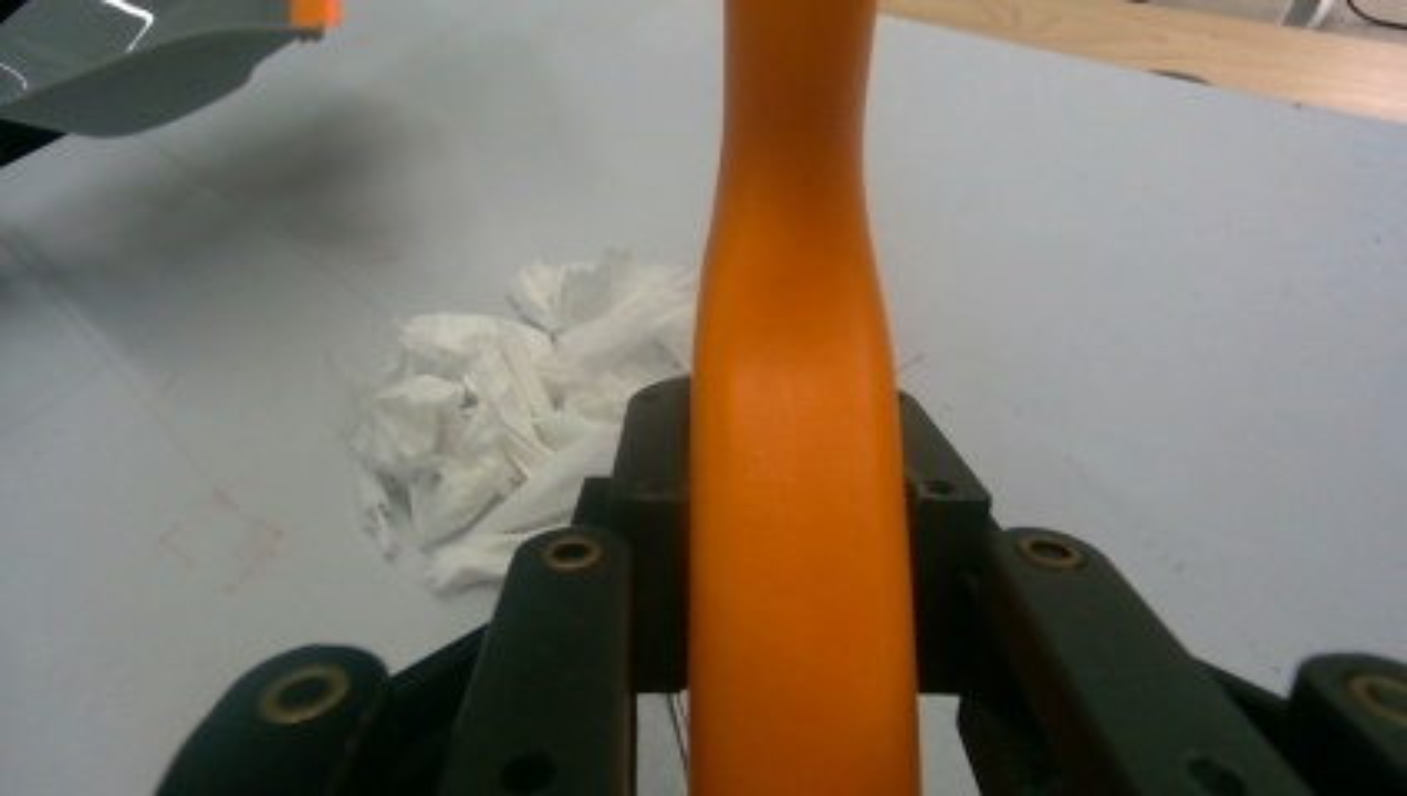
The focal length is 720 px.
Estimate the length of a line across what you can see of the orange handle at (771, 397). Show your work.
True size ~ 2.3 cm
Endpoints: (695, 397), (894, 397)
Apparent size = 894 - 695 = 199 px
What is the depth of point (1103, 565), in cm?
7.1
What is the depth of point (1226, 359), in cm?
23.1
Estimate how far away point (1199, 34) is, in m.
0.381
